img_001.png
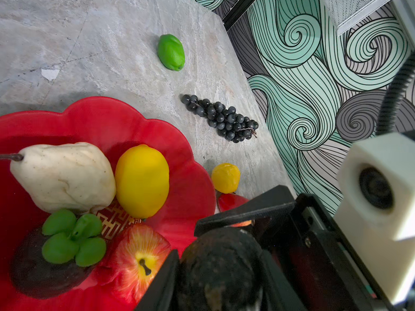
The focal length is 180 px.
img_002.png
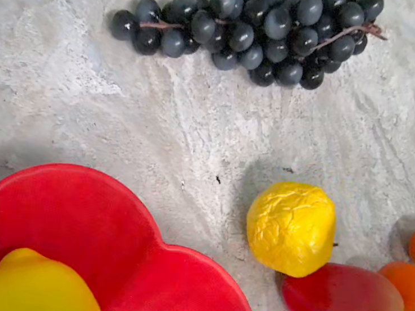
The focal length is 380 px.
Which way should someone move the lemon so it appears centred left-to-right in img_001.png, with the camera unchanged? right
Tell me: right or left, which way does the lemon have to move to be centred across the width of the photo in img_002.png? left
